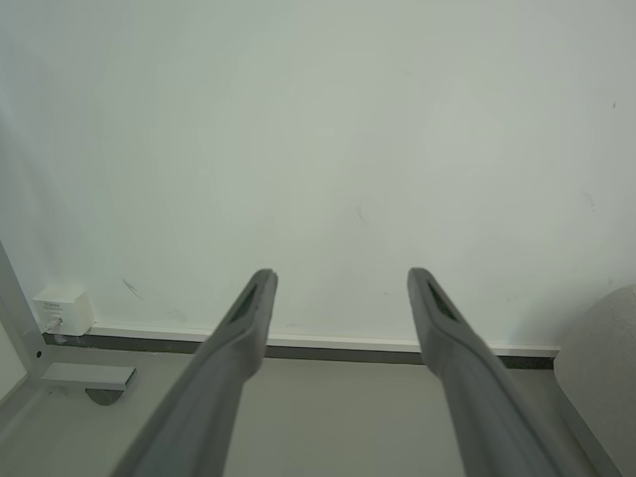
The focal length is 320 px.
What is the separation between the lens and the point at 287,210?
1.948ft

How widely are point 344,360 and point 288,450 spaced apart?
23.7cm

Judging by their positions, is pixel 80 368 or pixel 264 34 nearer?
pixel 264 34

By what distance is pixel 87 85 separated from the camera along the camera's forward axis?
20.62 inches

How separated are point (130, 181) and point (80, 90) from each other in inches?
6.10

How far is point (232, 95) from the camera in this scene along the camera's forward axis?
0.52m

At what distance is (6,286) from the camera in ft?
1.68

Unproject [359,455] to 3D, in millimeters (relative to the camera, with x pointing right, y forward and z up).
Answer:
(73, 545, -385)

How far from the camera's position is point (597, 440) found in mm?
467

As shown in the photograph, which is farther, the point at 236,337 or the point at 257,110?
the point at 257,110

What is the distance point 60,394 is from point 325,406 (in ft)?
1.72

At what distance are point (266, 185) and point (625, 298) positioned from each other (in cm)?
63.0

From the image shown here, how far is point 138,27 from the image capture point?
488 mm

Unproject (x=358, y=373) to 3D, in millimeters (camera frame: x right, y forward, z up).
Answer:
(91, 712, -307)

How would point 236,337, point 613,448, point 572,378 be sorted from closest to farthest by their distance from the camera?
1. point 236,337
2. point 613,448
3. point 572,378

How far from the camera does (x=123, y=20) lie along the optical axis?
485mm

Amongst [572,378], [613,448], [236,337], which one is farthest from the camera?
[572,378]

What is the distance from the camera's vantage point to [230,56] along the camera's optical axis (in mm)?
499

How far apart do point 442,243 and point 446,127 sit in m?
0.21

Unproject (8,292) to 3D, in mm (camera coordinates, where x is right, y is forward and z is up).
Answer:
(-498, 517, -87)

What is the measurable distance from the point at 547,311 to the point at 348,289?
44.4cm

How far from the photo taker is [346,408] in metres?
0.63

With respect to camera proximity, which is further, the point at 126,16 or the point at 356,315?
the point at 356,315
